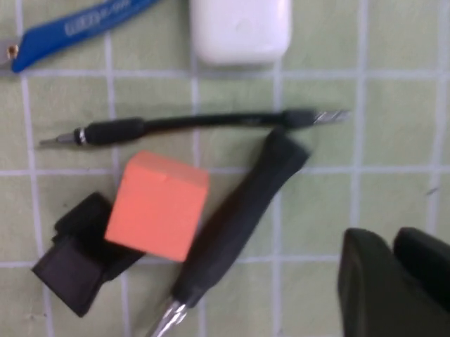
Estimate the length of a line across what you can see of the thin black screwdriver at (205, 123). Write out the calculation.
Actual size ≈ 13.8 cm
Edges: (57, 136), (349, 112)
Size in pixels = √((349 − 57)² + (136 − 112)²) = 293 px
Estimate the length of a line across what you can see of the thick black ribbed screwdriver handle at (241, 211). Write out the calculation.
Actual size ≈ 9.3 cm
Edges: (178, 300), (292, 141)
Size in pixels = √((292 − 178)² + (300 − 141)²) = 196 px
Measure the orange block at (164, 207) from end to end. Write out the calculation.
Actual size ≈ 3.5 cm
Edges: (118, 193), (199, 218)
Size in pixels = √((199 − 118)² + (218 − 193)²) = 85 px
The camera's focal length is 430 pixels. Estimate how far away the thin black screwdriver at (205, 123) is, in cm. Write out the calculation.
Depth = focal length × actual size ÷ size in pixels = 430 × 13.8 ÷ 293 = 20.3 cm
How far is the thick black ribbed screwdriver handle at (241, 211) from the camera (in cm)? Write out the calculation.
Depth = focal length × actual size ÷ size in pixels = 430 × 9.3 ÷ 196 = 20.4 cm
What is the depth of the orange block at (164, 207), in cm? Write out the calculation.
Depth = focal length × actual size ÷ size in pixels = 430 × 3.5 ÷ 85 = 17.7 cm
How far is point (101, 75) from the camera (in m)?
0.20
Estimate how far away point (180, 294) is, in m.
0.20
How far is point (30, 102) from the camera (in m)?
0.20
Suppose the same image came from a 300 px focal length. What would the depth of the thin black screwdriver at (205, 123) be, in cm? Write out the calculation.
Depth = focal length × actual size ÷ size in pixels = 300 × 13.8 ÷ 293 = 14.1 cm
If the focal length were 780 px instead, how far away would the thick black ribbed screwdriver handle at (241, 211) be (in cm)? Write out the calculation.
Depth = focal length × actual size ÷ size in pixels = 780 × 9.3 ÷ 196 = 37.0 cm
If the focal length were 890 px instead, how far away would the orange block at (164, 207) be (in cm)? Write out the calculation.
Depth = focal length × actual size ÷ size in pixels = 890 × 3.5 ÷ 85 = 36.6 cm
